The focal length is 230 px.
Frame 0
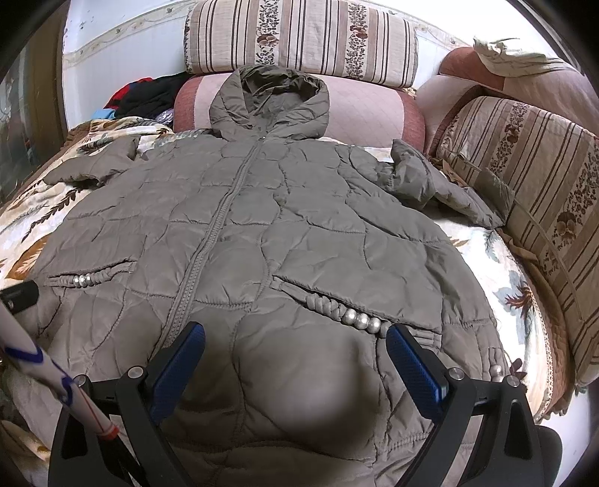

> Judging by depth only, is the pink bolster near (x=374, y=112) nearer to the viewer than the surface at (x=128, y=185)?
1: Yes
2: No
2
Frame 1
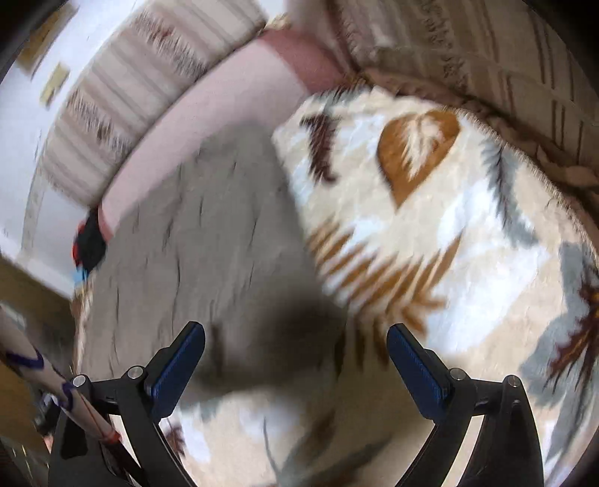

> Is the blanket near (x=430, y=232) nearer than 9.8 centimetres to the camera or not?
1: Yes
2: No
2
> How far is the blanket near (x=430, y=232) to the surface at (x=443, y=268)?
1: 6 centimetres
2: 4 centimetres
2
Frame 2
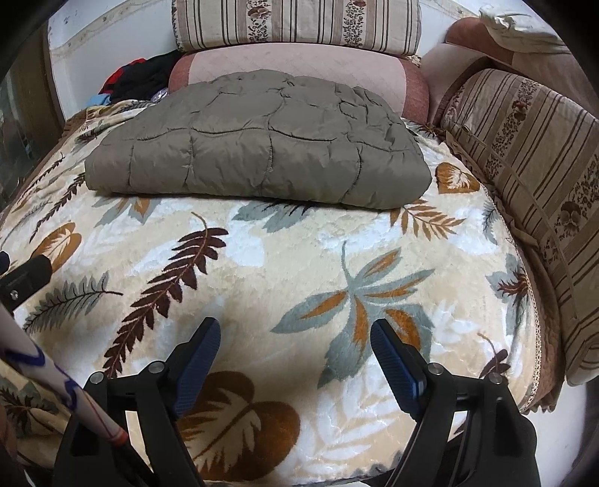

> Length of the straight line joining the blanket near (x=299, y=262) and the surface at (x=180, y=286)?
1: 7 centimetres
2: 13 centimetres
2
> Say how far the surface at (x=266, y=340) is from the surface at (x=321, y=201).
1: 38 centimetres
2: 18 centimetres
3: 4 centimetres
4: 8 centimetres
2
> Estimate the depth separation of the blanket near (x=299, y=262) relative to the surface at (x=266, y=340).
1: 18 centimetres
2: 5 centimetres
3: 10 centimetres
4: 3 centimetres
2
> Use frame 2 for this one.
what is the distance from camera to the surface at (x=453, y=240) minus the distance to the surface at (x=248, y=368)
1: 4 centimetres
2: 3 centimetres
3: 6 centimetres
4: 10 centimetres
4
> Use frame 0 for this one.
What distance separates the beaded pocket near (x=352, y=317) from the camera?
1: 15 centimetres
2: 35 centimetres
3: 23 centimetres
1
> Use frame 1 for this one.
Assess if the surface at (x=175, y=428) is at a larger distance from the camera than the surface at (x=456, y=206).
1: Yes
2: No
1
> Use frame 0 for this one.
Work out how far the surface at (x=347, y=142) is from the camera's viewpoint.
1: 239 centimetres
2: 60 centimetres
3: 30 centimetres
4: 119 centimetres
2
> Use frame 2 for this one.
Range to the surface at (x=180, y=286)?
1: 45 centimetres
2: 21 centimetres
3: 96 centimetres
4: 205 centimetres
2
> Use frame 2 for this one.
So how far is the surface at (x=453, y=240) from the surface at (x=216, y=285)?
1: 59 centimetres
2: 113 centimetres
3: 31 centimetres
3
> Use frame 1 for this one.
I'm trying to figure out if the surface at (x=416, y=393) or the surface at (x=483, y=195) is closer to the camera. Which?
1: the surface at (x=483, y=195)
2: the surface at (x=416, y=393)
2
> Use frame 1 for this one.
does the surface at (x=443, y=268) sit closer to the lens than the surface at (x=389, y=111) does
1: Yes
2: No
1
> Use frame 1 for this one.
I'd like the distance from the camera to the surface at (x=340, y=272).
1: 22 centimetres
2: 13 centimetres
1
